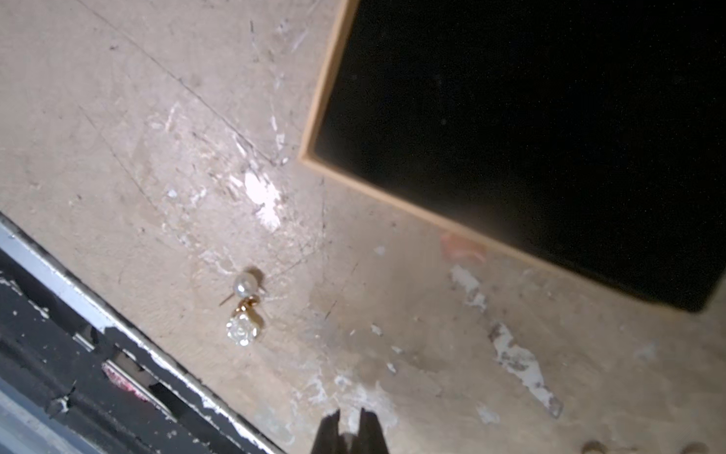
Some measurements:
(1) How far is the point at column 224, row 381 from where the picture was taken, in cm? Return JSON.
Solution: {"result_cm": 12}
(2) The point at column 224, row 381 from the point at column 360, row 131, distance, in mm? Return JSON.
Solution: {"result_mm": 107}
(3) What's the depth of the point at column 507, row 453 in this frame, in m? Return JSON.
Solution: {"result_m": 0.12}
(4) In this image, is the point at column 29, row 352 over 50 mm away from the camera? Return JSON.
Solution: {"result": true}
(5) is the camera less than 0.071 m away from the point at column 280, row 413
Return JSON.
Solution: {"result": false}
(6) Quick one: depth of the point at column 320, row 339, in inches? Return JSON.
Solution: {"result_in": 5}
